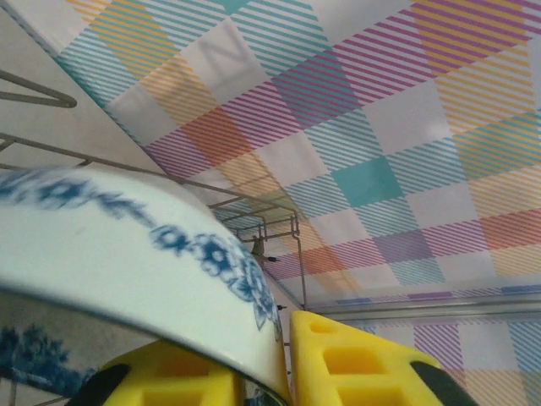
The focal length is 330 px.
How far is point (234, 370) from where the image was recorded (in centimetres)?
6.3

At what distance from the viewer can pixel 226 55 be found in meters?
0.419

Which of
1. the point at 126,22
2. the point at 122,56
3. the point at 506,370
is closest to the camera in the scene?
the point at 126,22

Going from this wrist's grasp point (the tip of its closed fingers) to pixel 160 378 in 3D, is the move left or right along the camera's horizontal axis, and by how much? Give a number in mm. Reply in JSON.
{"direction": "left", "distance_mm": 20}

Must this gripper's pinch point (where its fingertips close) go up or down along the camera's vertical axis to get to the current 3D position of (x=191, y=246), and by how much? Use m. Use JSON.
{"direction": "up", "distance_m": 0.026}

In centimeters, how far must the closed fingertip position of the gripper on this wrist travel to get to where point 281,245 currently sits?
61.2

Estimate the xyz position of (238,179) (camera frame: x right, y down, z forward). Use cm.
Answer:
(-4.7, -4.2, 58.3)

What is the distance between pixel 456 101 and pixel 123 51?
1.418ft

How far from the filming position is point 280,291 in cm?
80.3

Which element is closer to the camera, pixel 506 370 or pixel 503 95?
pixel 503 95

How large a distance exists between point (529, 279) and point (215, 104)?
63.5 centimetres

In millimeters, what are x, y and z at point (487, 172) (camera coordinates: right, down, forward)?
(309, -43, 459)

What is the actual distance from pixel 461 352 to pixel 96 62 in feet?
2.705

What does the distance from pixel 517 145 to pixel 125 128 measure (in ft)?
1.874

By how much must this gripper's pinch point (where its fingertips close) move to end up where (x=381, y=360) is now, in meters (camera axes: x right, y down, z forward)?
(0.022, -0.004, -0.028)

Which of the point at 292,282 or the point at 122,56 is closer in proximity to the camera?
the point at 122,56

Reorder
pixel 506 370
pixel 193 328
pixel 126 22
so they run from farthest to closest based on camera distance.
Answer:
pixel 506 370
pixel 126 22
pixel 193 328

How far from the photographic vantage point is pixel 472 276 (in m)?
0.634

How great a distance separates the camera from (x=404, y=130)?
0.441 metres

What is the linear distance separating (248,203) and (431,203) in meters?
0.312

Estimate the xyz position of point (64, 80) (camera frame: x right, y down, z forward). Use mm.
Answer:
(-286, -175, 468)

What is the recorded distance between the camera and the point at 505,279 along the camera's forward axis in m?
0.618

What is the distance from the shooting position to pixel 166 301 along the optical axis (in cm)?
6.1

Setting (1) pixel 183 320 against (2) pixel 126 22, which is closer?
(1) pixel 183 320

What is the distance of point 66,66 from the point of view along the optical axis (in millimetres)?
481

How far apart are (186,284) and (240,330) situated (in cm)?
1.5

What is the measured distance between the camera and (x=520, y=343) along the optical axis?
24.10 inches
